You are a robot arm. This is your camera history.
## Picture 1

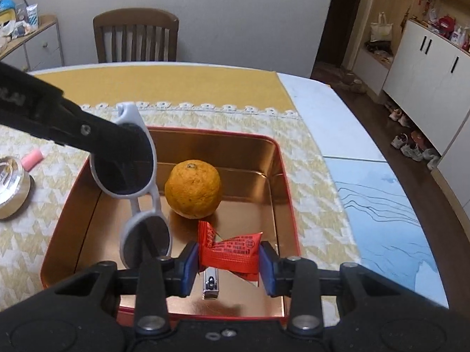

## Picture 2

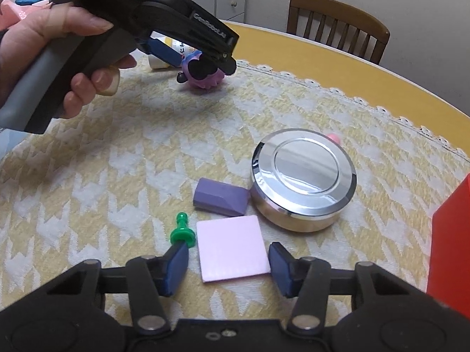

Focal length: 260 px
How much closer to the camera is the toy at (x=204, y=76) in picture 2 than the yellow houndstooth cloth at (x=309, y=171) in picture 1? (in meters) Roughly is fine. 0.06
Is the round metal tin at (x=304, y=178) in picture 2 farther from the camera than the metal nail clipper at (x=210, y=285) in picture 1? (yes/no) no
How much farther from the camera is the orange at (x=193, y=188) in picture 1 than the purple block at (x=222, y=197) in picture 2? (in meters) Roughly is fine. 0.04
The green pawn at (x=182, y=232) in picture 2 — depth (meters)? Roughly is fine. 0.16
